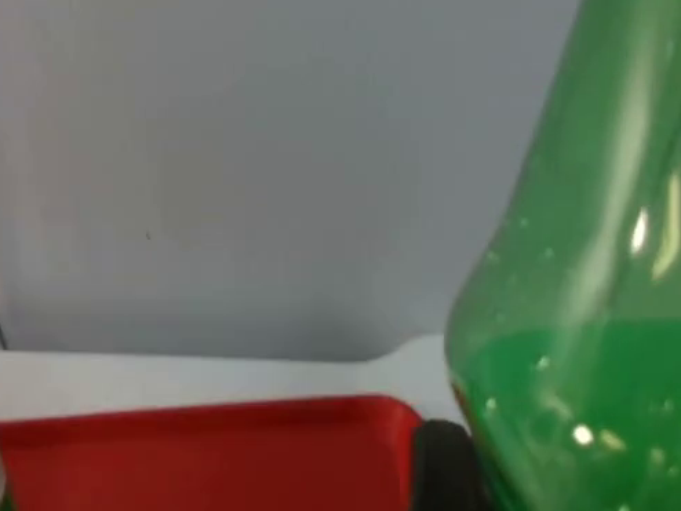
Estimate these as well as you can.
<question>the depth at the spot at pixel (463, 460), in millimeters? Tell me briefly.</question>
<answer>Along the camera's viewing axis, the spot at pixel (463, 460) is 101 millimeters out.</answer>
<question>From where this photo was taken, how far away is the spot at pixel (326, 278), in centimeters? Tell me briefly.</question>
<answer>The distance from the camera to the spot at pixel (326, 278) is 53.2 centimeters.</answer>
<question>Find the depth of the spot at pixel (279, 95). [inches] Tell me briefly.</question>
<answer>The z-distance from the camera to the spot at pixel (279, 95) is 17.6 inches.</answer>
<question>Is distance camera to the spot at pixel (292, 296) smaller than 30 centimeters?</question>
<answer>No.</answer>
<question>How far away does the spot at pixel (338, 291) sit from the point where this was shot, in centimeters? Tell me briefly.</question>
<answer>From where the picture was taken, the spot at pixel (338, 291) is about 53.9 centimeters away.</answer>
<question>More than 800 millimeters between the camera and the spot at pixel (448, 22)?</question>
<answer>No.</answer>
